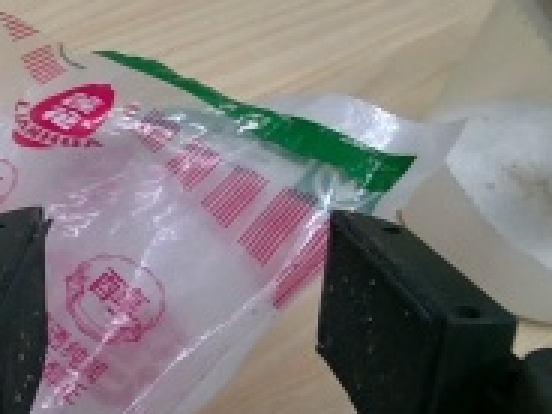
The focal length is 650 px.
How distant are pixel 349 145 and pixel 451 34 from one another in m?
0.15

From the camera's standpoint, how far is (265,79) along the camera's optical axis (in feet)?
0.79

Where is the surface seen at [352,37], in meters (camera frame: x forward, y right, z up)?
(0.270, 0.028, 0.065)

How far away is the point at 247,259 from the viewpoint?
0.452 ft

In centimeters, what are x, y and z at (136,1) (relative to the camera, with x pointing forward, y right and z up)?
(25.3, -5.4, 7.9)

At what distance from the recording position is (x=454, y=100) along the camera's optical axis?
196 mm

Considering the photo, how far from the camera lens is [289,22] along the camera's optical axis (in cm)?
26.6

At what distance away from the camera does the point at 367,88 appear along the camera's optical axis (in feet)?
0.82

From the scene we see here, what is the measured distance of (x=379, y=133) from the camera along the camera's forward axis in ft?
0.54

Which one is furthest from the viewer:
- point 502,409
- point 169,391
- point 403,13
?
point 403,13

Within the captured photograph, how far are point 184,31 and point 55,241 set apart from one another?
13.9 centimetres

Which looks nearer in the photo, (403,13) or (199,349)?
(199,349)

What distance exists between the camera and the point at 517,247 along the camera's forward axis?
18.8cm

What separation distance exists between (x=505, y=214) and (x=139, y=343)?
0.11 meters

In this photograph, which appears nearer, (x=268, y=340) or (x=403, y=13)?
(x=268, y=340)

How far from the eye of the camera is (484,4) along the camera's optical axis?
1.009 ft

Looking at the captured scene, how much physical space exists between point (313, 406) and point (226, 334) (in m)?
0.05

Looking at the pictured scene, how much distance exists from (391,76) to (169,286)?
156mm

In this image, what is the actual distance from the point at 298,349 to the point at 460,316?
95 mm

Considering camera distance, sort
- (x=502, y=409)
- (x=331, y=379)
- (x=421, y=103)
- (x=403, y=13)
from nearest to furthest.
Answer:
1. (x=502, y=409)
2. (x=331, y=379)
3. (x=421, y=103)
4. (x=403, y=13)

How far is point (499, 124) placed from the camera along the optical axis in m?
0.18

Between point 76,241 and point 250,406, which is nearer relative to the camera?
point 76,241

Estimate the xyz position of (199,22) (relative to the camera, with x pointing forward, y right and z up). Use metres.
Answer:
(0.253, -0.030, 0.070)
